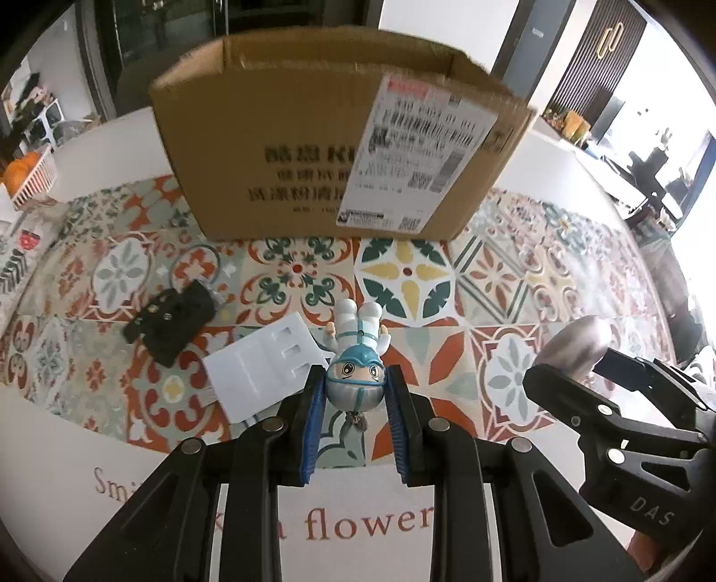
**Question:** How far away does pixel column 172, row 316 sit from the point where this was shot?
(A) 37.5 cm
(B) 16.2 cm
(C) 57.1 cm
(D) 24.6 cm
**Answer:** (B) 16.2 cm

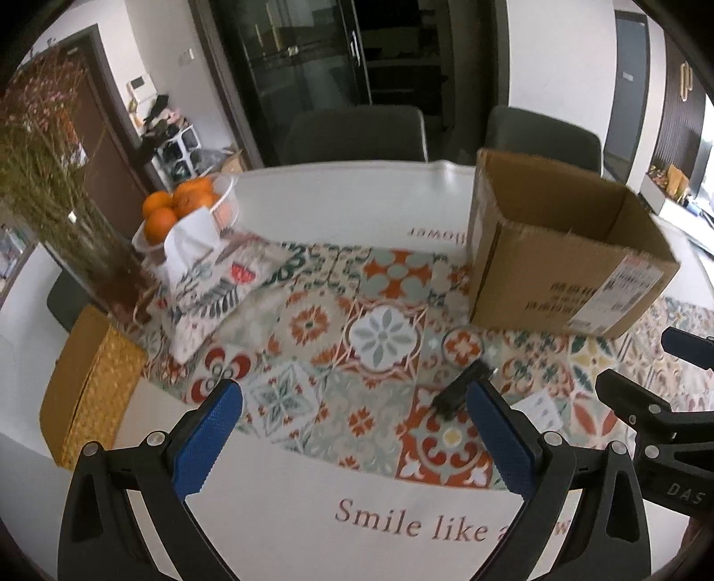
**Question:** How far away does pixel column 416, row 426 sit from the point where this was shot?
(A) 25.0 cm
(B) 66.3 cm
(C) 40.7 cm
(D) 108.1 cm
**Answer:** (A) 25.0 cm

